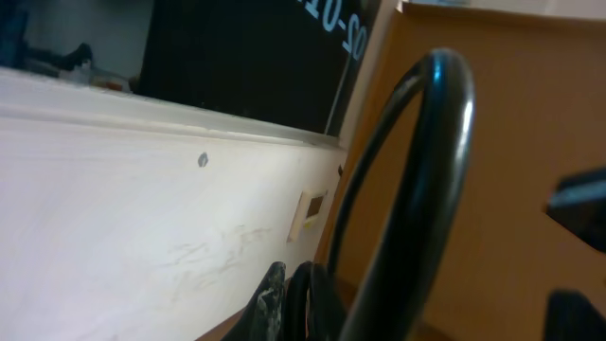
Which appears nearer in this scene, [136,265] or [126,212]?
[126,212]

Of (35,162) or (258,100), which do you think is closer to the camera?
(35,162)

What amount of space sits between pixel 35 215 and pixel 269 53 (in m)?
0.400

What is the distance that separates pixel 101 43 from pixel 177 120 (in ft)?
0.358

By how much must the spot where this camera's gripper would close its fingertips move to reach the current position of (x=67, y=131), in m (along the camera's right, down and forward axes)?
(-0.204, -0.069, 0.168)

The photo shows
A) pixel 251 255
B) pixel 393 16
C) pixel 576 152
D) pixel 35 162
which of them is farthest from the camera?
pixel 393 16

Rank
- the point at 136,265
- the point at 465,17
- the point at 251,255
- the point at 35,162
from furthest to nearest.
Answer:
1. the point at 465,17
2. the point at 251,255
3. the point at 136,265
4. the point at 35,162

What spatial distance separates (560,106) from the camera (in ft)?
2.252

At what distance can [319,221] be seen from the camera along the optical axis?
2.970 ft

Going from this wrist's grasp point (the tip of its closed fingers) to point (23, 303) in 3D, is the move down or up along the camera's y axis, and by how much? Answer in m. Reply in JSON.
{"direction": "down", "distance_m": 0.088}

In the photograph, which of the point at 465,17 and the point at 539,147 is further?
the point at 465,17

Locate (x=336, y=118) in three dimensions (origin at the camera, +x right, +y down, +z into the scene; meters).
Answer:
(0.097, -0.154, 0.902)

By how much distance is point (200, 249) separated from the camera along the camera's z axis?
473 millimetres

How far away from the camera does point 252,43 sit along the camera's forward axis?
1.596 ft

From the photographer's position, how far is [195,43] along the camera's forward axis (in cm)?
39.6

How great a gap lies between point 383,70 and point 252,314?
0.909m

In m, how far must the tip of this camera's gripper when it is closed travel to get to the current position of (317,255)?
0.920

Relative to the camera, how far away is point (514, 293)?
74.1cm

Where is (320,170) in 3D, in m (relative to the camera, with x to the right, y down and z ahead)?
(0.043, -0.001, 0.790)

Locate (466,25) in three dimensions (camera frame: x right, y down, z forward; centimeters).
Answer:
(41.6, -37.4, 77.8)

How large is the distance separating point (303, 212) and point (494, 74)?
1.898ft

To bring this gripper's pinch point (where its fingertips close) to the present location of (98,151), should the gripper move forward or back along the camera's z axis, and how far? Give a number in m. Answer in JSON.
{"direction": "forward", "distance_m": 0.196}

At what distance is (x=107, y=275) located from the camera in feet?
1.135

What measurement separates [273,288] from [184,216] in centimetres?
37.9

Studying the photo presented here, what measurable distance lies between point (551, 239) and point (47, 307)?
92.4 centimetres

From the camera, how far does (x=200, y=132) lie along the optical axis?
400 mm

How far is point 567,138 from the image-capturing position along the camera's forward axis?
2.244 feet
